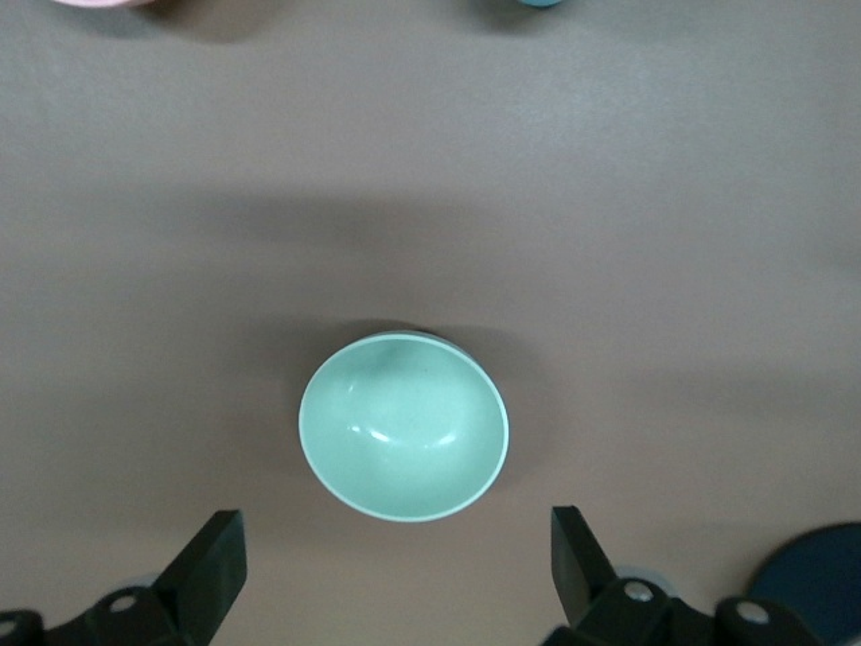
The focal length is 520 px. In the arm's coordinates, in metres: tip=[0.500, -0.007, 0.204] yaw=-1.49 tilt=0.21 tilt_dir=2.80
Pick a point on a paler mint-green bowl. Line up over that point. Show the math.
Paler mint-green bowl: pixel (405, 420)
Spot straight below the gripper: (436, 341)
Offset right in the picture ~ -0.026 m
Offset up in the picture ~ -0.076 m
Picture right, in the arm's axes = (cos(yaw), sin(yaw)) = (cos(-1.49), sin(-1.49)) = (0.081, -0.997)
Picture up, in the arm's axes = (-sin(yaw), cos(yaw)) = (0.997, 0.081)
Move = offset right * picture right + offset up * picture up = -0.026 * (0.081, -0.997) + (-0.076) * (0.997, 0.081) = (-0.078, 0.020) m
New position = tip + move = (0.500, -0.007) + (-0.078, 0.020) = (0.422, 0.013) m
Distance to move = sqrt((-0.078)**2 + 0.020**2) = 0.081 m
Lined up already (within 0.02 m)? 0.081 >= 0.02, so no
